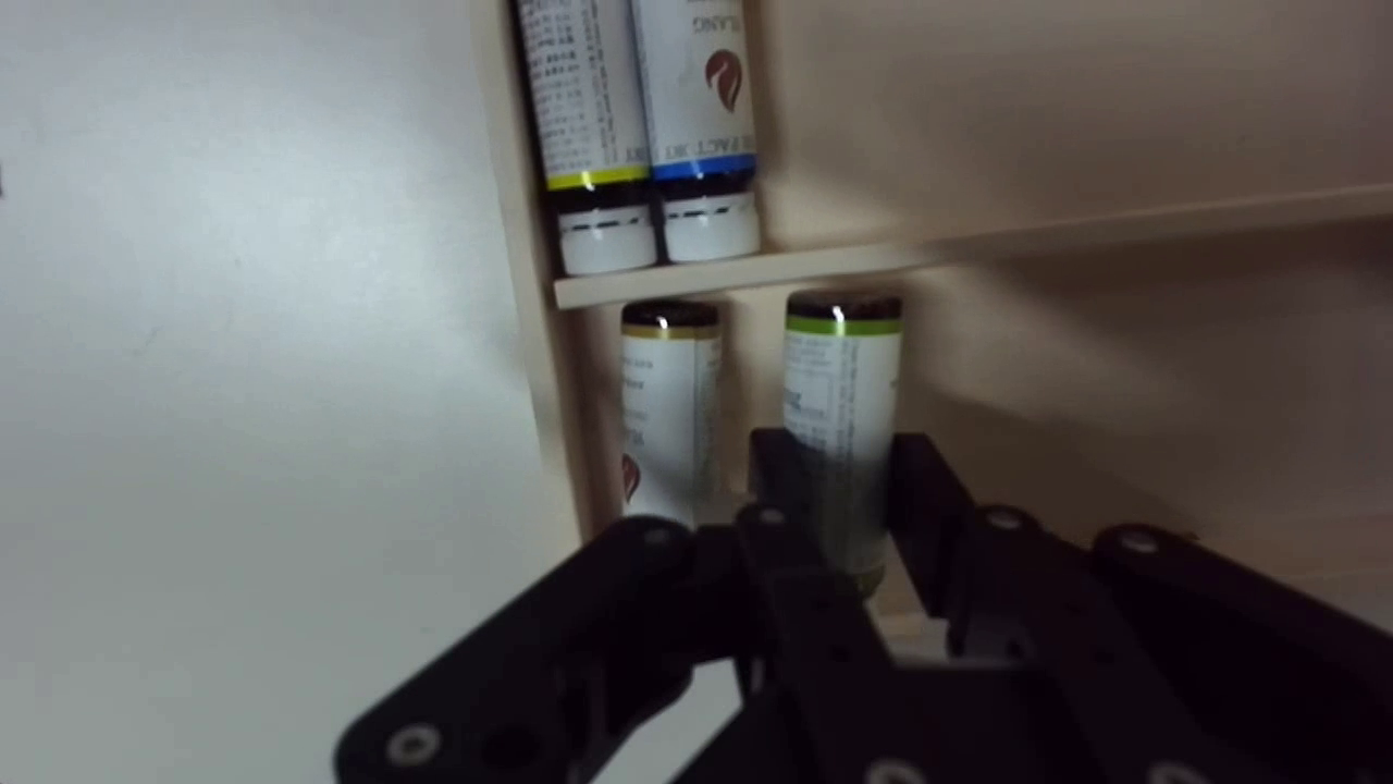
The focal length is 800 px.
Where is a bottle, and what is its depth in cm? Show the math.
Pixel: (693, 61)
Edges: (648, 132), (752, 122)
Apparent size = √((752 - 648)² + (132 - 122)²) = 104 px
True size ≈ 2.3 cm
Depth = focal length · true size / apparent size = 800 · 2.3 / 104 = 17.7 cm
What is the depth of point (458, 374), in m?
0.206
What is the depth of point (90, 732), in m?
0.227
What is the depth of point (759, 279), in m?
0.183
